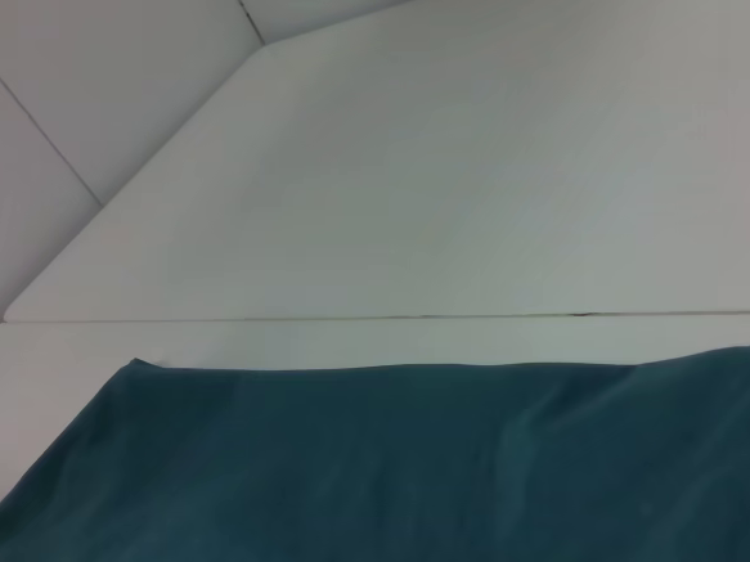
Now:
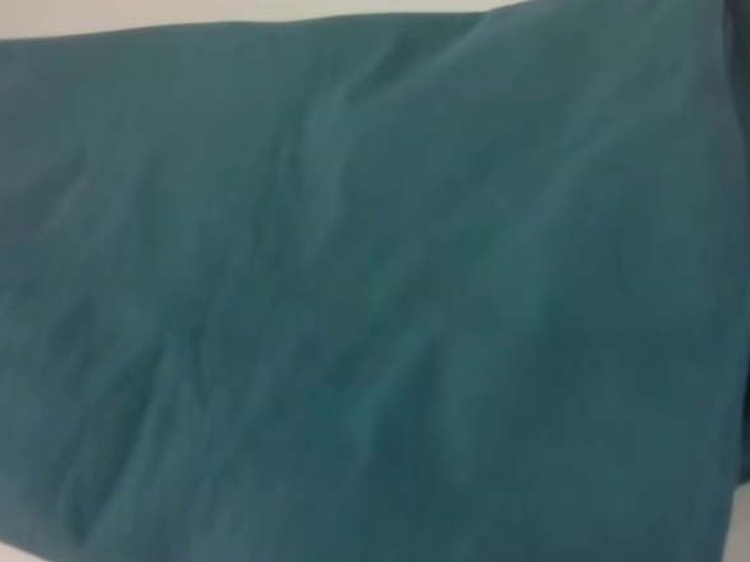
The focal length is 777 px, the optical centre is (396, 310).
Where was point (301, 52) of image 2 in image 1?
[497, 388]
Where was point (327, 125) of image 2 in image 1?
[515, 443]
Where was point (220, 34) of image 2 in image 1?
[438, 373]
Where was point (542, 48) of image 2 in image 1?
[681, 393]
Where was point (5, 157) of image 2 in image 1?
[280, 458]
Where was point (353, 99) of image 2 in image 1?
[535, 425]
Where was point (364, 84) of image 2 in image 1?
[544, 414]
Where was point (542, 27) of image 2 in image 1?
[681, 377]
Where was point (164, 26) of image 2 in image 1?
[398, 367]
